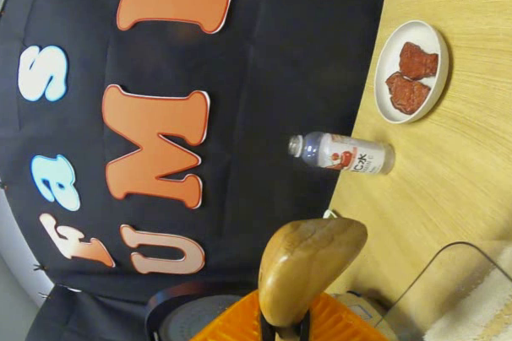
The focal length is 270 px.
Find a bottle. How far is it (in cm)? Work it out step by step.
Location: (343, 153)
Edge pixels: (289, 145), (393, 161)
Size in pixels = sqrt((393 - 289)^2 + (161 - 145)^2) = 105 px
Real size ≈ 18.3 cm
Distance from the camera = focal length * real size / size in pixels = 270 * 18.3 / 105 = 47.1 cm
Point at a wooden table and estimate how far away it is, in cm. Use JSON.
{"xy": [499, 193], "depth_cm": 22.1}
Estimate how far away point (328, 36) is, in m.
0.563
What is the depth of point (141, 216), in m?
0.767
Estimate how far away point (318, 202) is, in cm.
79.8
